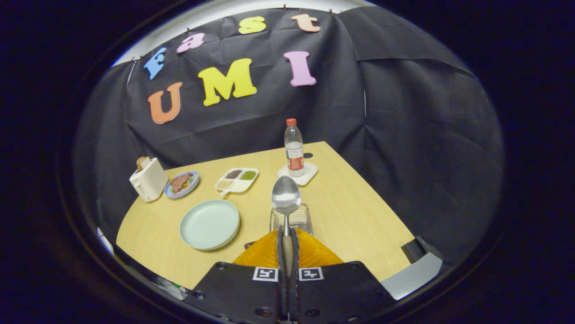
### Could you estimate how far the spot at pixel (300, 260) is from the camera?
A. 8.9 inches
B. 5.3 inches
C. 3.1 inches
C

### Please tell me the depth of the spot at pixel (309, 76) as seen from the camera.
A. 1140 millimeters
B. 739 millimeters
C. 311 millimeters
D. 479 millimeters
B

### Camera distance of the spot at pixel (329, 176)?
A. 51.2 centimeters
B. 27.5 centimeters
A

